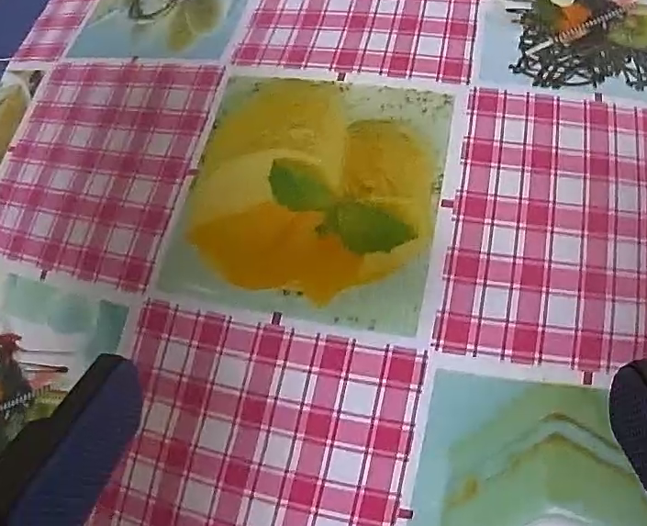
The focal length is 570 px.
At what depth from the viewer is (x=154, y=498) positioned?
205 millimetres

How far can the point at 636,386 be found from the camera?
3.69 inches

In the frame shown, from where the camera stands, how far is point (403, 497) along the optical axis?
189 mm

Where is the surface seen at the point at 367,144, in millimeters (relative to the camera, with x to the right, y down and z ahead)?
(19, -52, 244)

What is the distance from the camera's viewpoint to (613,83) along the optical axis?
0.23m

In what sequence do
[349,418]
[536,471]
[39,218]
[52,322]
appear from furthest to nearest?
[39,218], [52,322], [349,418], [536,471]

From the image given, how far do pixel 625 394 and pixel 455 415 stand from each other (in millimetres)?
104

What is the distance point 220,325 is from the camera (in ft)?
0.75

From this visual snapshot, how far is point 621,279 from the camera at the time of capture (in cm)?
20.1

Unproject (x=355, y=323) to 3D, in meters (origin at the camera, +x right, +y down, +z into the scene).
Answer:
(0.012, 0.024, 0.217)

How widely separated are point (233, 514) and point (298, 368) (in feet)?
0.21

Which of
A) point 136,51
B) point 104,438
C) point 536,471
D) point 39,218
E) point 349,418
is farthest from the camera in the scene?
point 136,51

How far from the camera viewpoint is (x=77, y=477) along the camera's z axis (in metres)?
0.09

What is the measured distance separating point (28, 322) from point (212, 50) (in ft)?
0.55

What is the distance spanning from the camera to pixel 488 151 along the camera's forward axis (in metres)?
0.23

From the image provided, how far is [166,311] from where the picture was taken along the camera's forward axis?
0.769ft

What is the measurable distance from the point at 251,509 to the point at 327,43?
21.7cm

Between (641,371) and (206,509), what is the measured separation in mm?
167

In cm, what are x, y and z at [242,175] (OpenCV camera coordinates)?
(-3.7, -3.9, 25.1)

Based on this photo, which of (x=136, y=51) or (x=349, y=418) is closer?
(x=349, y=418)

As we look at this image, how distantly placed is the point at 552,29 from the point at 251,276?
0.617 feet

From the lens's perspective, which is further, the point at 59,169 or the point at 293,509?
the point at 59,169

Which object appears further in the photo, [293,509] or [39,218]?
[39,218]
